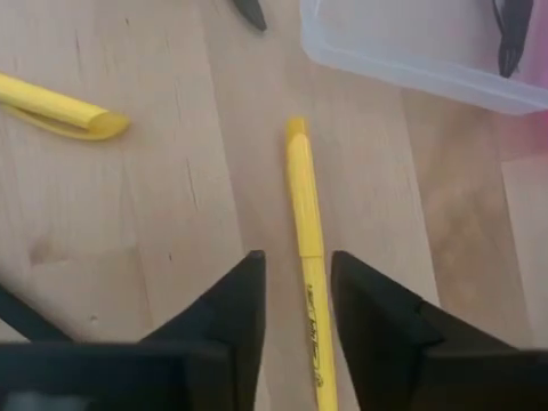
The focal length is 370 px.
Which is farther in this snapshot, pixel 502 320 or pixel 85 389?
pixel 502 320

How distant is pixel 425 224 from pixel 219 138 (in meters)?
0.110

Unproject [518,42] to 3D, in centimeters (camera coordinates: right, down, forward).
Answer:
(12.4, -8.3, 18.8)

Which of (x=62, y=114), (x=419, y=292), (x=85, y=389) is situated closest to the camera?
(x=85, y=389)

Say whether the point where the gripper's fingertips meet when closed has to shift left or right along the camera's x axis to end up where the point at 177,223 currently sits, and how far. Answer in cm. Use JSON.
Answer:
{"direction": "left", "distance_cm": 5.2}

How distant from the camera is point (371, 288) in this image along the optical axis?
79 mm

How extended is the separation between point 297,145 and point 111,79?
0.296 feet

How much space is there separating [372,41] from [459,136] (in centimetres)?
6.6

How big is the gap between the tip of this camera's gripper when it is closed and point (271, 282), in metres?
0.068

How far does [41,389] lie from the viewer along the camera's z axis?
0.107ft

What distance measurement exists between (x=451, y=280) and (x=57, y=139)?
0.656 feet

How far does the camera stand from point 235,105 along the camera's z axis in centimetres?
17.3

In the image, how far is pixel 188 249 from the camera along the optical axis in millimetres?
168

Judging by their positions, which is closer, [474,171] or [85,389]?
[85,389]

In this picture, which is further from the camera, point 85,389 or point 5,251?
point 5,251

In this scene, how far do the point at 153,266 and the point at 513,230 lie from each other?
0.183 metres

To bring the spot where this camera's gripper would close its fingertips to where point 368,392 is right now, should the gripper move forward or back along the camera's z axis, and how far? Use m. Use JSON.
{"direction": "back", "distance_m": 0.032}

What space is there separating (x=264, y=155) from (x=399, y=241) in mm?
79

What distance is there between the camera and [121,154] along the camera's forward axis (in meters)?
0.165

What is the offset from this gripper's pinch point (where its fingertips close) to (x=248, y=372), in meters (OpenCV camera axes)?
(-0.013, 0.015, -0.037)

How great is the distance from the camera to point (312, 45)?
6.49 inches

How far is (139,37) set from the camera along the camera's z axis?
0.167 meters

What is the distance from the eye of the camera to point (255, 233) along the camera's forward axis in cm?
17.3

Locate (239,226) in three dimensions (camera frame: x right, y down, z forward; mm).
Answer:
(-16, 10, 172)

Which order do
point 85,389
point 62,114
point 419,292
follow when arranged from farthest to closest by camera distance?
point 419,292 > point 62,114 > point 85,389

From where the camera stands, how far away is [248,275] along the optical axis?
82mm

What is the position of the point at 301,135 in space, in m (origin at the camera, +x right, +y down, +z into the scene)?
(0.013, -0.032, 0.170)
